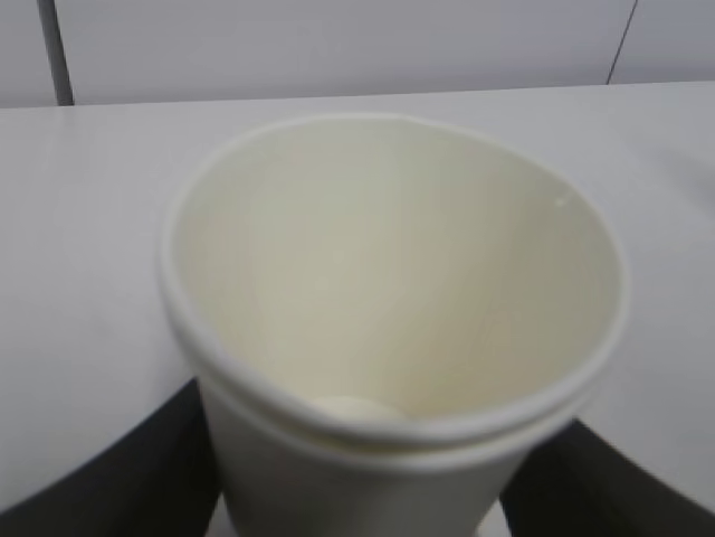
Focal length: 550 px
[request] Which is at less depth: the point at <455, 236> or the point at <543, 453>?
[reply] the point at <543, 453>
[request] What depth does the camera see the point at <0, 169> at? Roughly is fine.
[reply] 25cm
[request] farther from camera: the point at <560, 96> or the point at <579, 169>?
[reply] the point at <560, 96>
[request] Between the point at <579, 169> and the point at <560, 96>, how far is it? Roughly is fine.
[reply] 12cm
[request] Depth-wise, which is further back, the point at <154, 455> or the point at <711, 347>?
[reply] the point at <711, 347>
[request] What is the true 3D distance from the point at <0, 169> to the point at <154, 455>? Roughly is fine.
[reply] 22cm
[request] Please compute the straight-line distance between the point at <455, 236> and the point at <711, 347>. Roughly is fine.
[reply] 13cm
